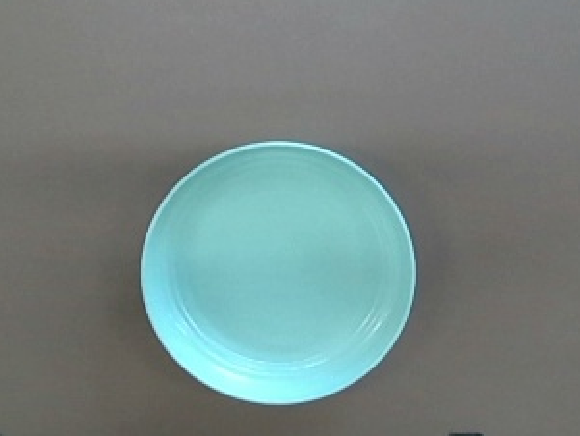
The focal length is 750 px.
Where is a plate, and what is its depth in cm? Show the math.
Location: (276, 255)
Edges: (184, 178), (373, 368)
Size in pixels = sqrt((373 - 184)^2 + (368 - 178)^2) = 268 px
Actual size: about 19.7 cm
Distance = focal length * actual size / size in pixels = 750 * 19.7 / 268 = 55.1 cm
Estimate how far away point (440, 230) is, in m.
0.558
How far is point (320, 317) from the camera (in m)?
0.564
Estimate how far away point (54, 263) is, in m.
0.562
